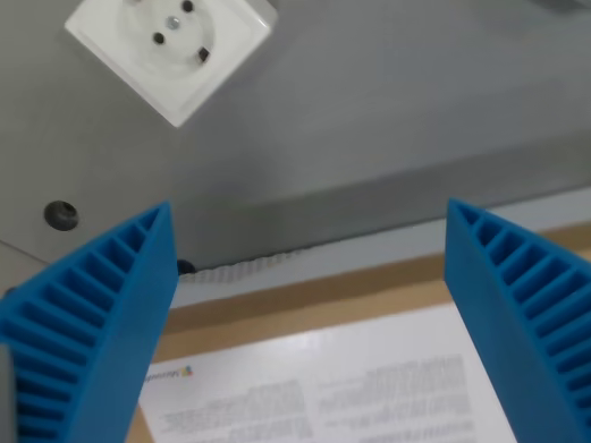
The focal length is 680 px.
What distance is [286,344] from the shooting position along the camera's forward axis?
331 millimetres

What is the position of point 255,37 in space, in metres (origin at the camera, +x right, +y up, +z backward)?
(-0.016, 0.076, -0.284)

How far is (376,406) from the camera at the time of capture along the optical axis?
34.4 centimetres

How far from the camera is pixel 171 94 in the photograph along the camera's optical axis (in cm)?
29.3

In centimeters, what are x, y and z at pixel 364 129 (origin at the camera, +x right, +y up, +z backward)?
(3.5, 4.7, -34.9)

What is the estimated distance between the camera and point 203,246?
0.378m

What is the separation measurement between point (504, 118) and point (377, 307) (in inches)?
4.59

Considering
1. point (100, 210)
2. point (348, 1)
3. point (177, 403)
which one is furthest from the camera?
point (100, 210)

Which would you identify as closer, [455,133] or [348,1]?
[348,1]

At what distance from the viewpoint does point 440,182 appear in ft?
1.181

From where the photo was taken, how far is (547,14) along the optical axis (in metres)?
0.323

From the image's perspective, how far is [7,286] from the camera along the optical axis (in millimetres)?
391

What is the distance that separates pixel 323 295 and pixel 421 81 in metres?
0.116

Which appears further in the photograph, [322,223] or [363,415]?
[322,223]

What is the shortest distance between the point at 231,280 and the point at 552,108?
0.186 m

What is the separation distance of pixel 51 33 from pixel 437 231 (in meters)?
0.214

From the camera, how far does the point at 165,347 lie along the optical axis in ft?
1.090

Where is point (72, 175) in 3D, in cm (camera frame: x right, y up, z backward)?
(-11.7, 2.4, -36.2)

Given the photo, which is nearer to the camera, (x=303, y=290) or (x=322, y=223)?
(x=303, y=290)

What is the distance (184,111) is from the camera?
0.979 ft

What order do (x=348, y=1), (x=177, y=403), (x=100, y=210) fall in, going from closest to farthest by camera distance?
(x=348, y=1), (x=177, y=403), (x=100, y=210)

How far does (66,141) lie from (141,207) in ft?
0.166

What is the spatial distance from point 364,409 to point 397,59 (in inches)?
6.89
